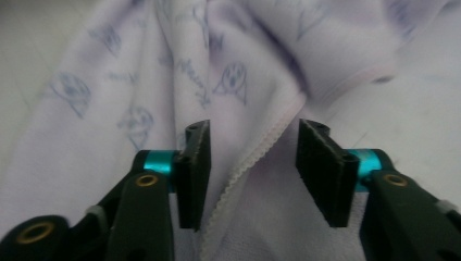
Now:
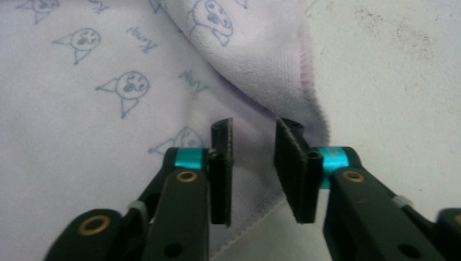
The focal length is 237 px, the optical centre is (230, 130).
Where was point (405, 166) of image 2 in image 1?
out of view
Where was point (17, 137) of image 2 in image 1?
out of view
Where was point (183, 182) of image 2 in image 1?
on the gripper
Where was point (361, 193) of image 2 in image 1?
on the gripper
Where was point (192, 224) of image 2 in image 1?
on the gripper
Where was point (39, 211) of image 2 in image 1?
out of view
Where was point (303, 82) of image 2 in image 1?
moved
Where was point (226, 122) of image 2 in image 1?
on the gripper
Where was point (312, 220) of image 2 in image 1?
on the gripper
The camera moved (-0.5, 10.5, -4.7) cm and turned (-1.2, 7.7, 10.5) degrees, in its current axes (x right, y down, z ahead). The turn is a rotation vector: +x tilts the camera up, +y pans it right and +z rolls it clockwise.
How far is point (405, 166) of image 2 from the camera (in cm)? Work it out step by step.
Match in image 1: out of view, so can't triangulate
Depth by eye ≈ 10.8 cm
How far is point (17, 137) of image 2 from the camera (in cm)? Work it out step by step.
Match in image 1: out of view, so can't triangulate
Depth by eye ≈ 10.3 cm
